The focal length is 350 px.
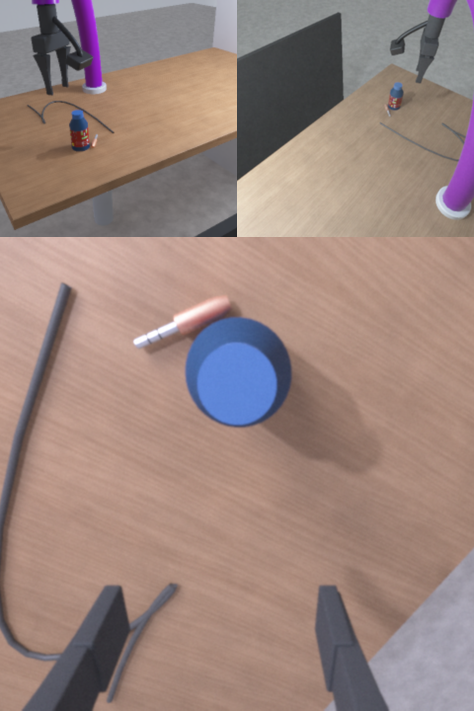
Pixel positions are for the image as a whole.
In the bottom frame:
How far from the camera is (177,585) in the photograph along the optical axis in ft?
0.991

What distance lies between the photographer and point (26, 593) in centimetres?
30.8

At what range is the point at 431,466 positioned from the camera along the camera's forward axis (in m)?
0.255

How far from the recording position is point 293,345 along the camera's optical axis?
22.5cm

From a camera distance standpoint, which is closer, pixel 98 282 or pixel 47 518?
pixel 98 282

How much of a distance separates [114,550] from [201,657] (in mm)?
138

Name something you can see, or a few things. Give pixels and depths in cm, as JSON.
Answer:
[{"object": "bottle", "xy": [238, 372], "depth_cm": 13.0}, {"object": "plug", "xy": [189, 320], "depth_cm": 21.0}]

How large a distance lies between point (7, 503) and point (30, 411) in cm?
7.7

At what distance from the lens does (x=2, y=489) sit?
0.870 feet

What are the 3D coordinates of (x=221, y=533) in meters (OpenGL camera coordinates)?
(-0.012, -0.047, -0.281)

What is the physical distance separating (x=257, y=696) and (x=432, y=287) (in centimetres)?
38.6

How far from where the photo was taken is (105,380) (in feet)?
0.779

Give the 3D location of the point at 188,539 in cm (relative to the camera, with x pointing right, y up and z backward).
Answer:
(-3.9, -5.2, -28.4)

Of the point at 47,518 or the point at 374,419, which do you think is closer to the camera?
the point at 374,419

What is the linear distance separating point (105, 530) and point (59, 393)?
10.8 centimetres

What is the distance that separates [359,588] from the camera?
300 mm

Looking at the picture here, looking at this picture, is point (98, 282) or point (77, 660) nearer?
point (77, 660)

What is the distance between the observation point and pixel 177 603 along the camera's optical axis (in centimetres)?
31.0
